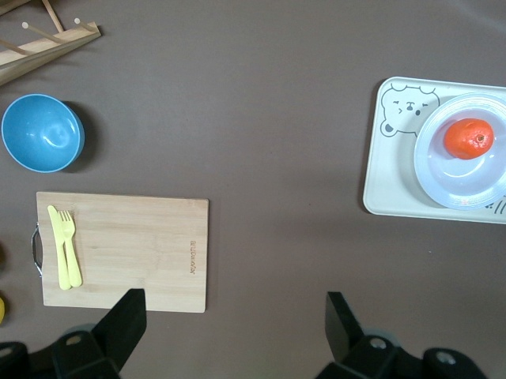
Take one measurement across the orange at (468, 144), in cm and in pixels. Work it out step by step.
Physical span ~ 7.3 cm
Opposite edges: (468, 118), (468, 159)
Span in the image = 159 - 118 = 41 px
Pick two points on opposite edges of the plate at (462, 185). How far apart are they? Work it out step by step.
Physical span ~ 22.4 cm
Opposite edges: (460, 95), (460, 209)
Span in the image = 209 - 95 = 114 px
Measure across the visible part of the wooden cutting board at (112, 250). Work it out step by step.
Physical span ~ 32.4 cm
Opposite edges: (43, 248), (205, 255)
Span in the image = sqrt((205 - 43)**2 + (255 - 248)**2) = 162 px
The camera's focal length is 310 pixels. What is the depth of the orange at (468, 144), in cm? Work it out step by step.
Distance from the camera = focal length * physical span / span in the image = 310 * 7.3 / 41 = 55.2 cm
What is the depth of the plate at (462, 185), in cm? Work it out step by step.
Distance from the camera = focal length * physical span / span in the image = 310 * 22.4 / 114 = 60.9 cm
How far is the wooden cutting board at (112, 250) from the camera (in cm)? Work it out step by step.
Distance from the camera = focal length * physical span / span in the image = 310 * 32.4 / 162 = 62.0 cm
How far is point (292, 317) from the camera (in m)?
0.654
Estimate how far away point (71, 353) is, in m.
0.097
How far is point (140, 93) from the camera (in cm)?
57.2
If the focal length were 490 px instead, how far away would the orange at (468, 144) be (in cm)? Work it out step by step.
Distance from the camera = focal length * physical span / span in the image = 490 * 7.3 / 41 = 87.2 cm
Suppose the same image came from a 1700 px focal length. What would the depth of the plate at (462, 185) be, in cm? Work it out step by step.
Distance from the camera = focal length * physical span / span in the image = 1700 * 22.4 / 114 = 334.0 cm
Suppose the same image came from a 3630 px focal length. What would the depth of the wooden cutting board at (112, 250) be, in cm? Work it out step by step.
Distance from the camera = focal length * physical span / span in the image = 3630 * 32.4 / 162 = 726.0 cm
